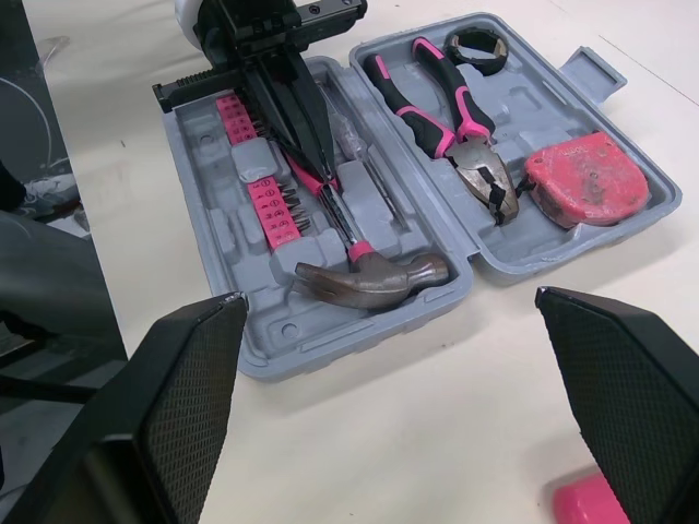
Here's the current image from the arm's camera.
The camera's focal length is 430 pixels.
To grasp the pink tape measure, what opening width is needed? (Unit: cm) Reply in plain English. Just about 6.0 centimetres.
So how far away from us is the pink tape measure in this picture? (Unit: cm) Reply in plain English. Somewhere near 22.6 centimetres.
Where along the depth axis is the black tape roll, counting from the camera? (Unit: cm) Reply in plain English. The camera is 31.0 centimetres from the black tape roll.
